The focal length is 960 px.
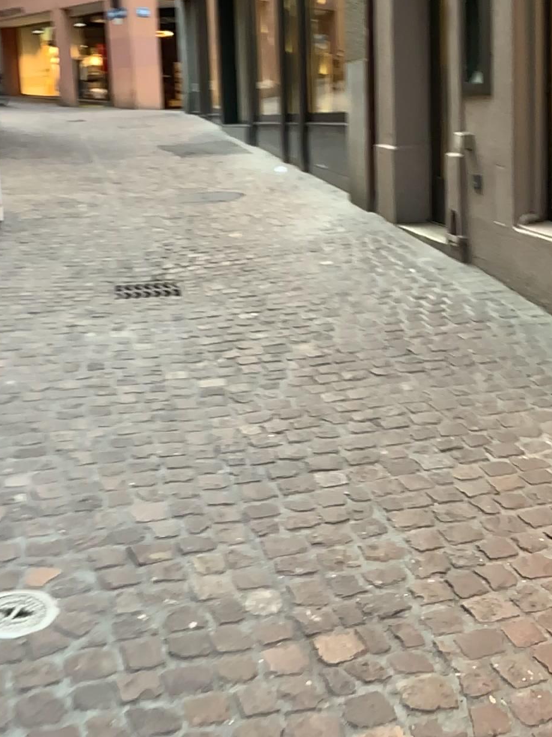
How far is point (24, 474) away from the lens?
3.05m

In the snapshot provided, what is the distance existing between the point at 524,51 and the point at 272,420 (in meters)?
2.35

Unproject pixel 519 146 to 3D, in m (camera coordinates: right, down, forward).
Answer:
(1.19, -1.09, 4.70)

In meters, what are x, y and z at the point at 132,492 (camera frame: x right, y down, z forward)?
(-0.43, 0.37, 2.95)

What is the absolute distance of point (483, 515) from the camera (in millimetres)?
2750

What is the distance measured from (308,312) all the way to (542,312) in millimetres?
1109

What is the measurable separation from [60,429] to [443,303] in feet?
7.26

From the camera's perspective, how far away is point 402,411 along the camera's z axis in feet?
11.5

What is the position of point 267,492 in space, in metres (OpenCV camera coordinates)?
(-0.03, 0.37, 2.95)

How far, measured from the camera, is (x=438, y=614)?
2322 millimetres

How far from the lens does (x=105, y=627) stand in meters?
2.27

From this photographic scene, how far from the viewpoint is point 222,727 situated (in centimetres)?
197

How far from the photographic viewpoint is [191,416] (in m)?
3.53

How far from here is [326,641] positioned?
224cm

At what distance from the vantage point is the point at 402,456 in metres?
3.15
